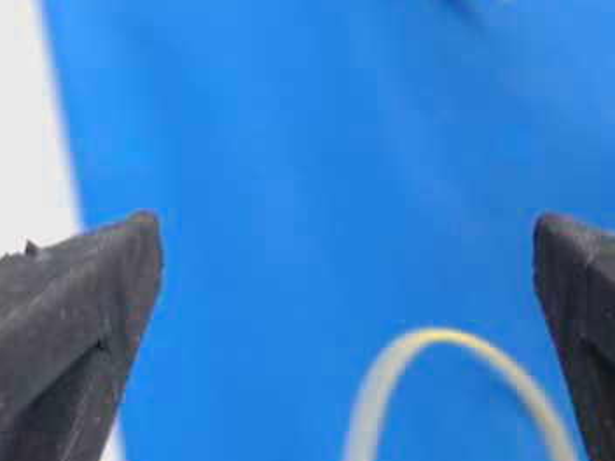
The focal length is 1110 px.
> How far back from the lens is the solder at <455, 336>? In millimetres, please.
roughly 359 mm
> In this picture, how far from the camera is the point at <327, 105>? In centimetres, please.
roughly 39.5 cm
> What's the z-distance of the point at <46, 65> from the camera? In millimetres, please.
roughly 393 mm
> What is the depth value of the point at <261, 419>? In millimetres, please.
roughly 353 mm
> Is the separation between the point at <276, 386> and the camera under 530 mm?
yep
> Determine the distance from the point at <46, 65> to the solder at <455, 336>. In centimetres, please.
roughly 17.1 cm
